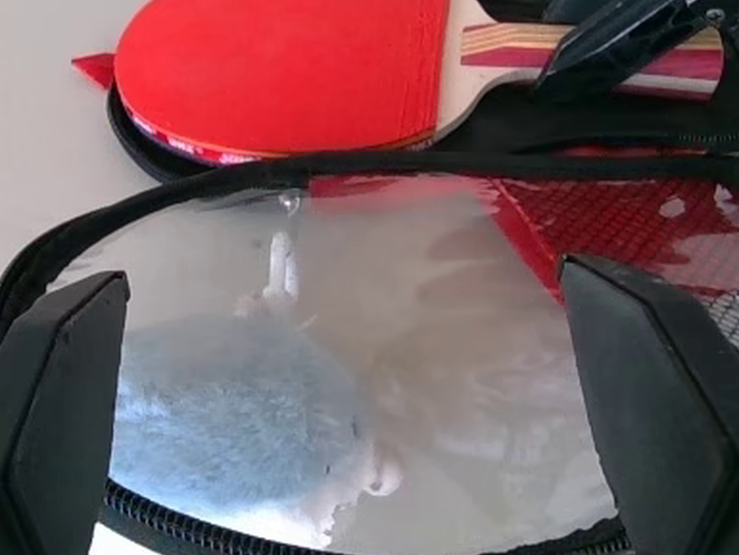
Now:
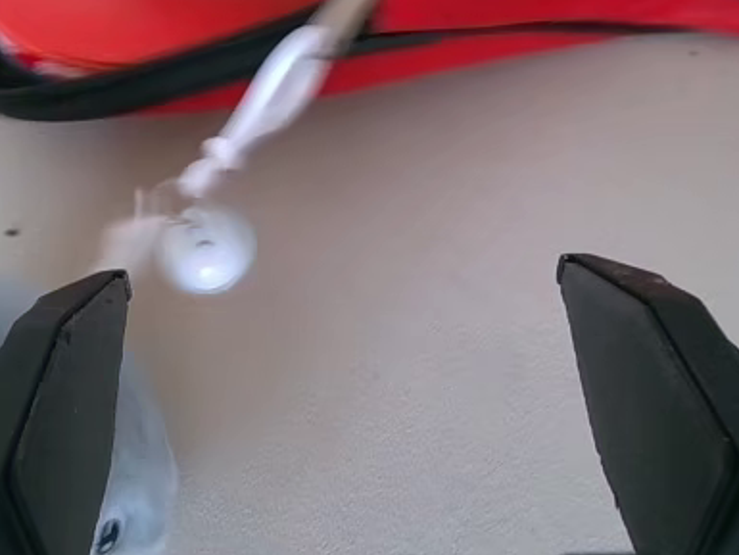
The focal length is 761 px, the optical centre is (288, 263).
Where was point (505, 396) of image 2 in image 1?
hidden
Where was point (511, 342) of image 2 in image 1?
hidden
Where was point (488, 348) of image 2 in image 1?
hidden
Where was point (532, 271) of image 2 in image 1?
hidden
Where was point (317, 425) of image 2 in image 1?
[480, 489]
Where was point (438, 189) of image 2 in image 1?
hidden
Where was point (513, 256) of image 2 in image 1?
hidden
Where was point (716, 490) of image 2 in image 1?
on the gripper
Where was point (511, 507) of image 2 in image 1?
out of view
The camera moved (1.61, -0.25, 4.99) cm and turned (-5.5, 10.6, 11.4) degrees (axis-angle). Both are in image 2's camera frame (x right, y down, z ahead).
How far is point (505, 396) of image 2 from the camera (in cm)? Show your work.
Match in image 1: hidden, so can't triangulate
Depth ~ 17.6 cm
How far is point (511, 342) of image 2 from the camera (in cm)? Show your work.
Match in image 1: hidden, so can't triangulate
Depth ~ 18.4 cm
